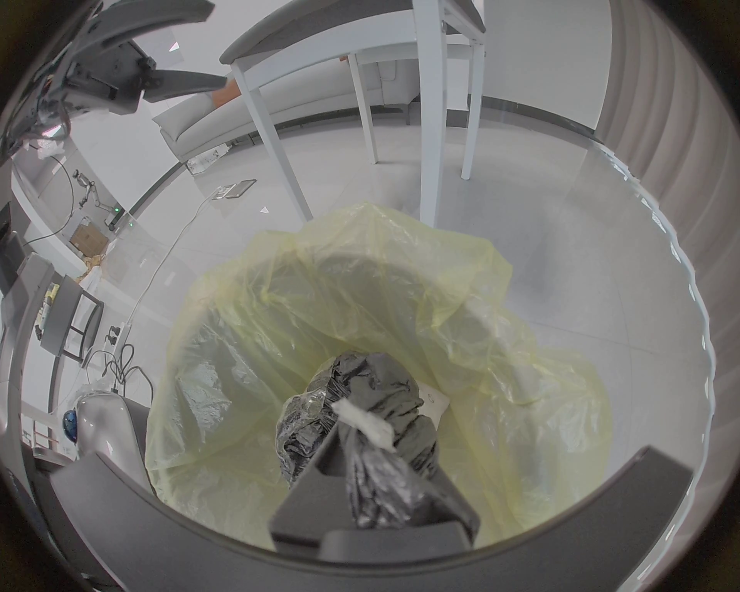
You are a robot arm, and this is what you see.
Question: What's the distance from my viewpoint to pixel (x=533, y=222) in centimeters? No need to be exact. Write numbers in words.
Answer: Forty-two centimetres

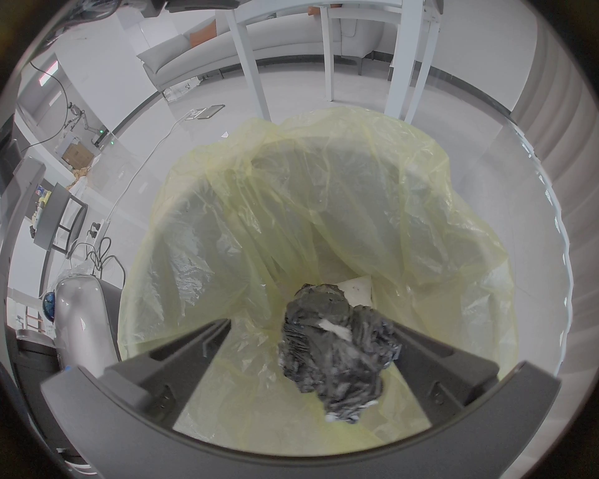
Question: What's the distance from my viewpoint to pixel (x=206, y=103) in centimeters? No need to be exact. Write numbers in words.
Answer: Seventy-six centimetres

